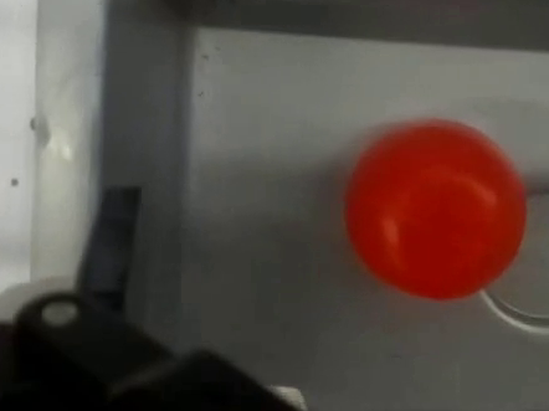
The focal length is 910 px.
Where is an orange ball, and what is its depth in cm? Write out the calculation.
Pixel: (436, 196)
Edges: (345, 209), (526, 209)
Apparent span = 526 - 345 = 181 px
True span ≈ 4.2 cm
Distance from the camera = focal length * true span / apparent span = 910 * 4.2 / 181 = 21.1 cm
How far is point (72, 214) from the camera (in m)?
0.198
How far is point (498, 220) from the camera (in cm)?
20.9
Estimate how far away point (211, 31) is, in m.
0.251
